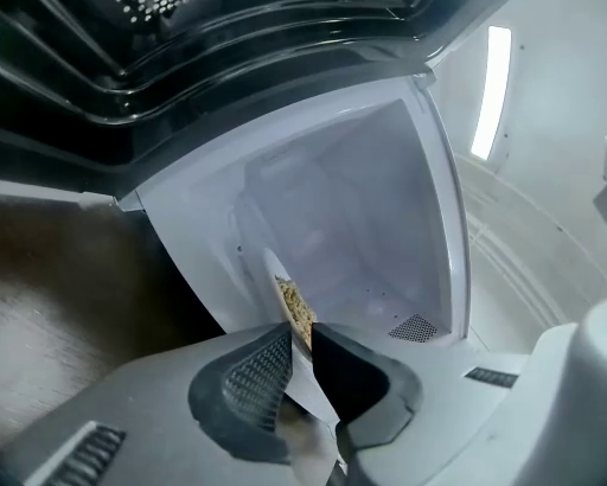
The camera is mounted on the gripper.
<question>Of the surface at (x=272, y=180) and the surface at (x=414, y=264), which lies nearer to the camera? Answer in a sentence.</question>
<answer>The surface at (x=414, y=264) is closer.</answer>
<question>Can you tell how far the surface at (x=211, y=215) is from the camera? A rough figure will do. Tell me briefly.</question>
<answer>Approximately 0.11 m.</answer>
<question>For this photo, is the surface at (x=183, y=253) or the surface at (x=296, y=95) closer to the camera? Answer in a sentence.</question>
<answer>The nearer one is the surface at (x=296, y=95).</answer>
<question>Along the viewing direction, how far away is the surface at (x=275, y=116)? A rough figure will do. Answer in a sentence.</question>
<answer>The surface at (x=275, y=116) sits about 0.09 m away.</answer>
